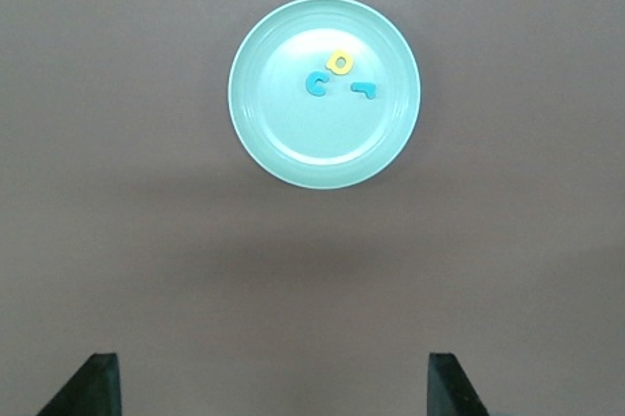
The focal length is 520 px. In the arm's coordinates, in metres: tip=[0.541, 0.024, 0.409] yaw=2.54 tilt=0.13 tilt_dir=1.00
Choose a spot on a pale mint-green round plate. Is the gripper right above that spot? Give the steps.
Pale mint-green round plate: pixel (323, 74)
Going straight down, the gripper lands at: (297, 142)
Offset right in the picture: about 0.029 m
Offset up in the picture: about 0.071 m
Picture right, in the arm's axes = (cos(yaw), sin(yaw)) = (cos(2.54), sin(2.54)) = (-0.824, 0.566)
Picture up, in the arm's axes = (-sin(yaw), cos(yaw)) = (-0.566, -0.824)
Move = offset right * picture right + offset up * picture up = 0.029 * (-0.824, 0.566) + 0.071 * (-0.566, -0.824) = (-0.064, -0.042) m
Target = tip + move = (0.541, 0.024) + (-0.064, -0.042) = (0.477, -0.018) m
Length of the move = sqrt((-0.064)^2 + (-0.042)^2) = 0.077 m
Lined up (within 0.02 m)? 0.077 >= 0.02, so no
